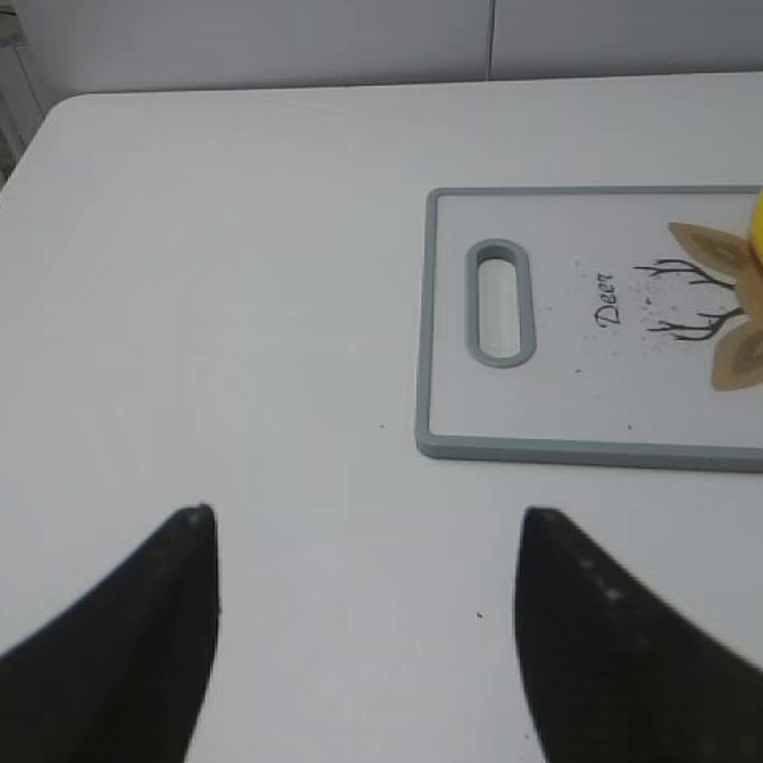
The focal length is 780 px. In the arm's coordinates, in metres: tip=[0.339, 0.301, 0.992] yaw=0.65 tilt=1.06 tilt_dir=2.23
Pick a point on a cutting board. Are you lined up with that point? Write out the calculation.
Cutting board: pixel (539, 414)
Going straight down, the gripper lands: below the picture
Error right in the picture ~ 0.093 m
Error up in the picture ~ 0.198 m
Picture right, in the arm's axes = (cos(yaw), sin(yaw)) = (cos(0.65), sin(0.65)) = (0.796, 0.605)
Picture up, in the arm's axes = (-sin(yaw), cos(yaw)) = (-0.605, 0.796)
Move = error right * picture right + error up * picture up = 0.093 * (0.796, 0.605) + 0.198 * (-0.605, 0.796) = (-0.046, 0.214) m
Target = tip + move = (0.339, 0.301) + (-0.046, 0.214) = (0.293, 0.515) m
Distance to move = sqrt((-0.046)**2 + 0.214**2) = 0.219 m
Lined up (within 0.02 m)? 0.219 >= 0.02, so no
